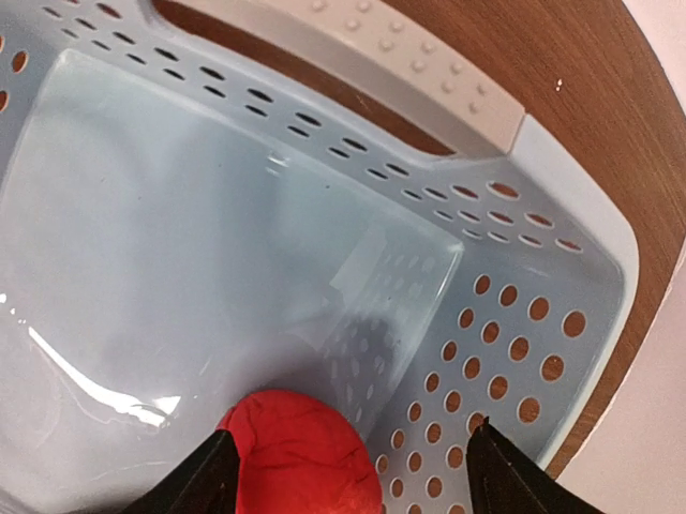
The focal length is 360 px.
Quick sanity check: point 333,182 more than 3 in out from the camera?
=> Yes
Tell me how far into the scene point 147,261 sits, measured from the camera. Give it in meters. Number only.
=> 0.12
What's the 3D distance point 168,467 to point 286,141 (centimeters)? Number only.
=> 15
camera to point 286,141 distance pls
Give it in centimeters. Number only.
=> 12
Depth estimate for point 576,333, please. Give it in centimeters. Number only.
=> 9
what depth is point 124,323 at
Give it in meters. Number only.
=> 0.12
